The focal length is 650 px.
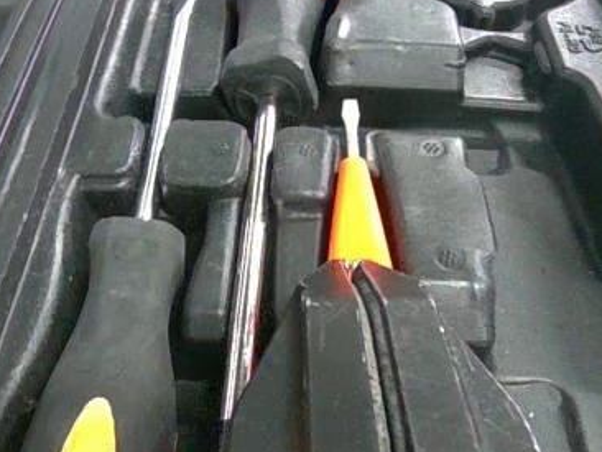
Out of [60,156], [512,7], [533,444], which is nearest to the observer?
[533,444]

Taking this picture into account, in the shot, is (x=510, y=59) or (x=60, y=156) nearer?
(x=60, y=156)

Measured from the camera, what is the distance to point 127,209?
0.129 metres

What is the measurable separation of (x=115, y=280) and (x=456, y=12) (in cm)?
12.8

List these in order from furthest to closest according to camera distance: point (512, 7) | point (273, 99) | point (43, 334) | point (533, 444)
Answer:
1. point (512, 7)
2. point (273, 99)
3. point (43, 334)
4. point (533, 444)

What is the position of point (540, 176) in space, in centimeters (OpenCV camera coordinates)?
(5.6, -1.1, 15.2)

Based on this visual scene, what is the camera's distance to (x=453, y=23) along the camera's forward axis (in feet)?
0.554

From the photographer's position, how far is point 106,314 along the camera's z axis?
0.104m

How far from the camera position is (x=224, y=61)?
0.156m

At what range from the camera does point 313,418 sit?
2.35 inches

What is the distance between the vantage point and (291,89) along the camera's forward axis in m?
0.153

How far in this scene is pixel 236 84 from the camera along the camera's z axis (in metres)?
0.153

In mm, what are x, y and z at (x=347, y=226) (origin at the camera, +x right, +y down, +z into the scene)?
(9, 0, 119)

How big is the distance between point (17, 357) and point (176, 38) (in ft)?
0.302

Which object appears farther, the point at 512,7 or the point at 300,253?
the point at 512,7

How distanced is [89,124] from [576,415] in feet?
0.357

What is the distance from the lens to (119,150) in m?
0.130

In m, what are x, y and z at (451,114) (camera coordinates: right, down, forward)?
(0.037, -0.028, 0.163)

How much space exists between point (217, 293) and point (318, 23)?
0.093m

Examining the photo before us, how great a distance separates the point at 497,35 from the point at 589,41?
0.078ft

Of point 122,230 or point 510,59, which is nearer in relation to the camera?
point 122,230

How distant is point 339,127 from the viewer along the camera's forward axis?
14.8cm
